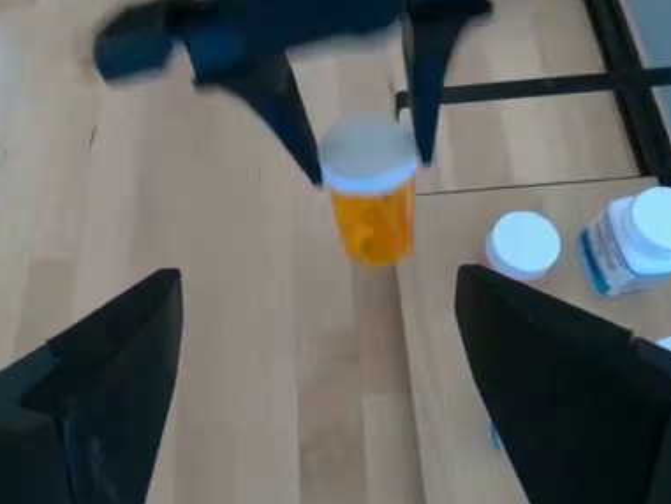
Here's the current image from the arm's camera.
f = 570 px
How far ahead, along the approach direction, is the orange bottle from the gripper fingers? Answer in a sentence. Along where the gripper points, the separation between its tips and the orange bottle is 14.8 centimetres.
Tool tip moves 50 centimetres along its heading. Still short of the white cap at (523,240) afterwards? nope
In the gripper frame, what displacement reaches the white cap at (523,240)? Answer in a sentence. Move the gripper 13.5 centimetres right, 8.2 centimetres down and 20.7 centimetres forward.
